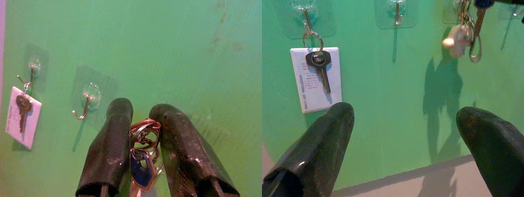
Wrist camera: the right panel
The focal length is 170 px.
- the cream charm at pixel 455,37 to the white tag at pixel 316,77 straight line: 180 mm
- distance between the spot at 472,28 and the spot at 503,182: 202 mm
- the white tag at pixel 316,77 range from camera: 211 mm
- lens-to-cream charm at pixel 455,37 distance: 212 mm
- depth at the spot at 313,61: 200 mm
